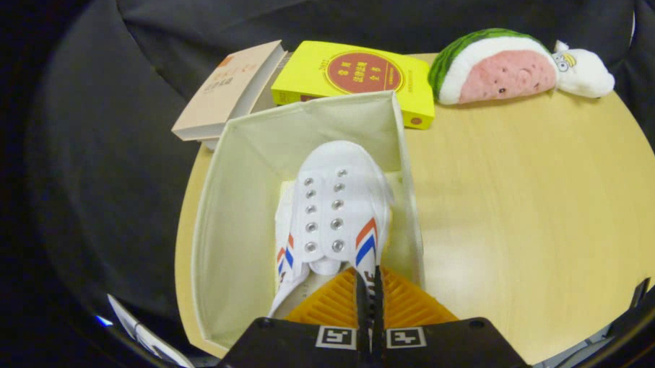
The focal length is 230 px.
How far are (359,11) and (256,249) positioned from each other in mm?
568

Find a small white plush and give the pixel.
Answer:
(583, 73)

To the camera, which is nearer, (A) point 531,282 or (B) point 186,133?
(A) point 531,282

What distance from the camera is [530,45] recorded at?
8.30 inches

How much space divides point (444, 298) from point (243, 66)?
552 millimetres

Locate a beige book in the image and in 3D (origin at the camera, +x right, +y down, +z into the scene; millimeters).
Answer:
[229, 92], at (-177, -171, 343)

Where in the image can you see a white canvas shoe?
(339,203)

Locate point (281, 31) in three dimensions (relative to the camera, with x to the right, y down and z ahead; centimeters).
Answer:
(-14.0, -41.8, 44.5)

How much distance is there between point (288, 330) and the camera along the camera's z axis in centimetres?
7.3

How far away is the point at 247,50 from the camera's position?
0.420m

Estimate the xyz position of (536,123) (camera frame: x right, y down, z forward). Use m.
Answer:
(0.381, -0.126, 0.284)

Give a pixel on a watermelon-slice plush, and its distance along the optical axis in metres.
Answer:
[496,68], 0.251 metres

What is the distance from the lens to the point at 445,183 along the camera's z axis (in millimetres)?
304

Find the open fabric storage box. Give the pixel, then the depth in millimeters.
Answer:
(232, 203), 246 millimeters

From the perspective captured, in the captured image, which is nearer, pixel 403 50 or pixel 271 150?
pixel 271 150

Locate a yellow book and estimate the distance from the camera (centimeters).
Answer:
(355, 81), 32.4 centimeters

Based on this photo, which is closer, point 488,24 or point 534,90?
point 534,90

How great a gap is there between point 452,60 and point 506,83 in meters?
0.108

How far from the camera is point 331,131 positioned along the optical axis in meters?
0.240

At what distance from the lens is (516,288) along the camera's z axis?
19.8 centimetres

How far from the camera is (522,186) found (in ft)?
0.840

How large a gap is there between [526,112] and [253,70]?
52.3cm

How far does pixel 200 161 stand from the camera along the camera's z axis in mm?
482
